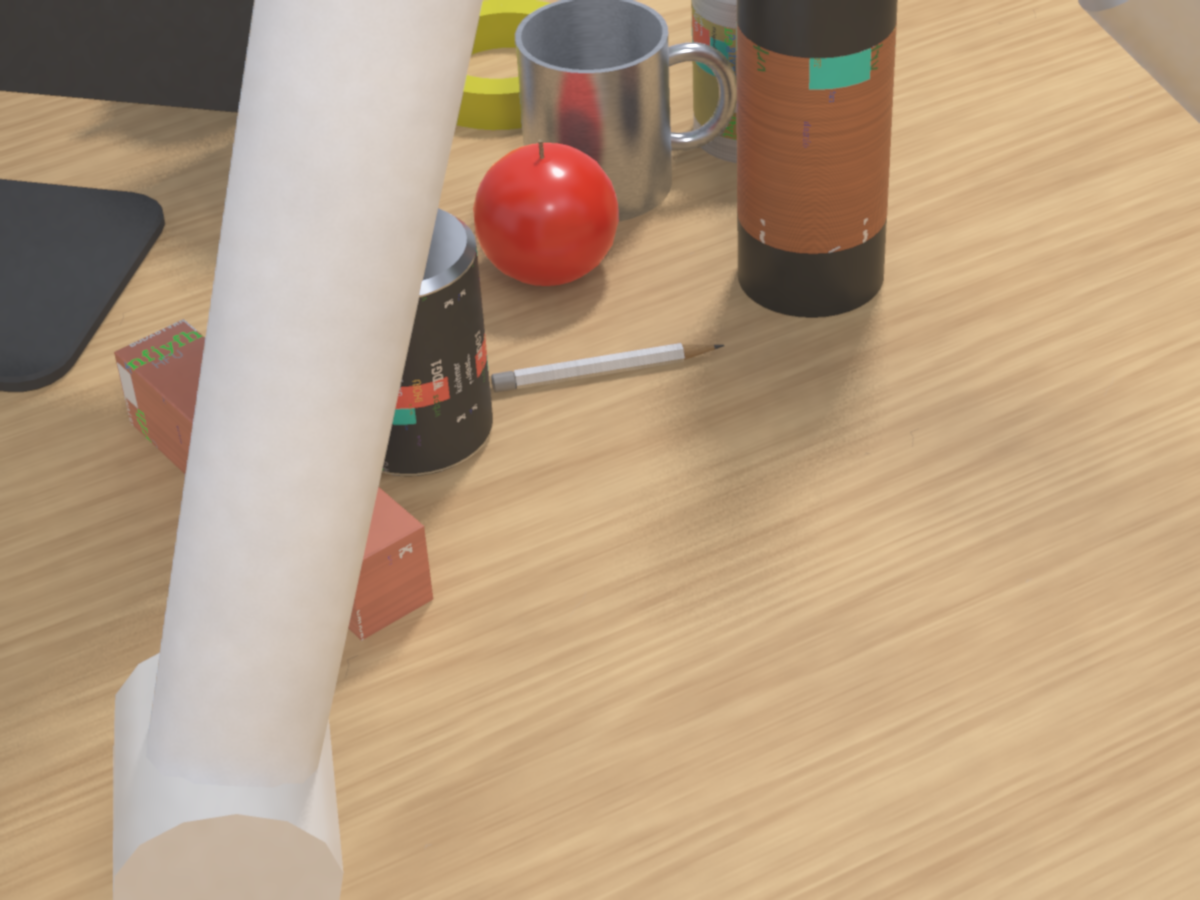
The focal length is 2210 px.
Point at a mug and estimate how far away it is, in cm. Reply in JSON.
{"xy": [614, 98], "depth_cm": 114.4}
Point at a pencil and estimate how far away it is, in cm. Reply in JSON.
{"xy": [597, 366], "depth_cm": 108.6}
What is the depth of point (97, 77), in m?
1.06
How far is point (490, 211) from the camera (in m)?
1.12
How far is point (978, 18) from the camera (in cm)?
134.3
